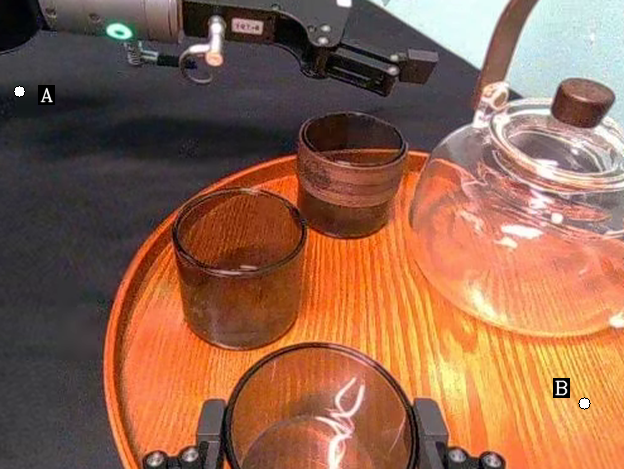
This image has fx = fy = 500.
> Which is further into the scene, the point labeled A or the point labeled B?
Comparing the point labeled A with the point labeled B, the object at greater depth is the point labeled A.
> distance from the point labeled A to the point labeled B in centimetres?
Measured point to point, the point labeled A and the point labeled B are 53.1 cm apart.
